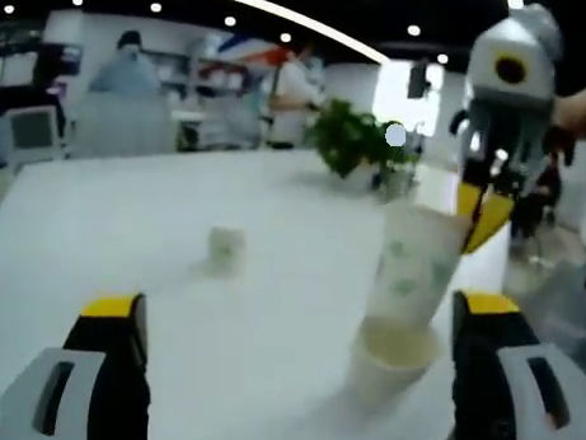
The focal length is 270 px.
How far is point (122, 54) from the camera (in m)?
1.800
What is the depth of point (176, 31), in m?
4.255
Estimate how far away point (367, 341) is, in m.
0.173
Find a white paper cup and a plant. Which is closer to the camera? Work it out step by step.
White paper cup: pixel (423, 239), depth: about 15.4 cm
Plant: pixel (350, 140), depth: about 81.3 cm
Depths: 15.4 < 81.3
Closer: white paper cup
